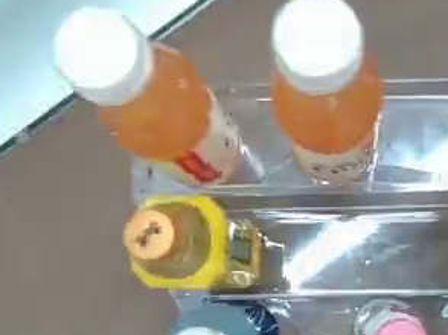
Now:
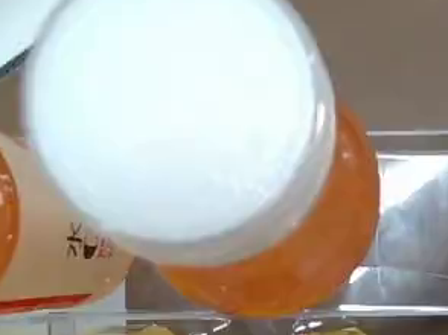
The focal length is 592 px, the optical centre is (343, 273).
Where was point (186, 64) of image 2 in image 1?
[322, 22]
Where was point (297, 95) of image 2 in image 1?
[354, 31]
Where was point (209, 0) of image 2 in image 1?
[328, 4]
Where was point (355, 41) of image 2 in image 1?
[372, 33]
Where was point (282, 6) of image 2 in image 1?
[349, 6]
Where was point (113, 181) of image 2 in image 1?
[301, 56]
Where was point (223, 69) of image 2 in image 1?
[332, 24]
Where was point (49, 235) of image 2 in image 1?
[217, 123]
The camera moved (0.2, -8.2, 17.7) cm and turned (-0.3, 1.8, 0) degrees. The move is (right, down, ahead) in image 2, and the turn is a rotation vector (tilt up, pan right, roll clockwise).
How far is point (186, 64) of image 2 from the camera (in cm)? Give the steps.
In image 1: (322, 22)
Lens distortion: small
Without the rotation = (322, 22) rotated by (0.3, -1.8, 0) degrees = (303, 18)
Parallax in x = 303 - 186 = 117 px
Pixels from centre = 303 - 343 = -40 px
Depth = (focal length · move right - pixels from centre · move ahead) / parallax = (592 · 0.2 - (-40) · 17.7) / 117 = (118.4 - (-708)) / 117 = 826.4 / 117 = 7.1 cm
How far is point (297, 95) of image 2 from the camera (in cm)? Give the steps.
In image 1: (354, 31)
Lens distortion: small
Without the rotation = (354, 31) rotated by (0.3, -1.8, 0) degrees = (335, 27)
Parallax in y = 27 - 95 = -68 px
Pixels from centre = 27 - 273 = -246 px
Depth = (focal length · move down - pixels from centre · move ahead) / parallax = (592 · (-8.2) - (-246) · 17.7) / (-68) = (-4854.4 - (-4354.2)) / (-68) = -500.2 / (-68) = 7.4 cm
